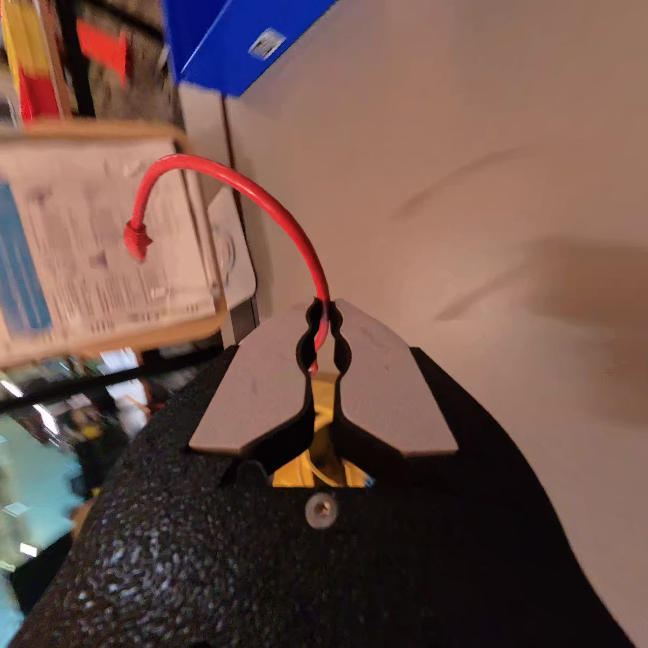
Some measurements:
Operator: Farther one, the surface at (x=373, y=145) or the surface at (x=266, y=58)? Reply in plain English.
Robot: That would be the surface at (x=266, y=58).
Operator: Not the pixel distance, the real one: how far is the surface at (x=423, y=394) from the surface at (x=605, y=203)? Reply in plain English.
Robot: Around 25.8 cm, point to point.
Operator: What is the depth value of the surface at (x=1, y=215)? Reply in plain English.
Robot: Looks like 37.3 cm.
Operator: camera to the surface at (x=602, y=196) distance pls
Reply in plain English.
Robot: The depth is 21.0 cm.
Operator: Okay, the surface at (x=136, y=295) versus the surface at (x=605, y=203): which one's closer to the camera? Reply in plain English.
Robot: Going with the surface at (x=605, y=203).
Operator: the depth at the surface at (x=423, y=394)? Reply in plain English.
Robot: Close to 7.6 cm.
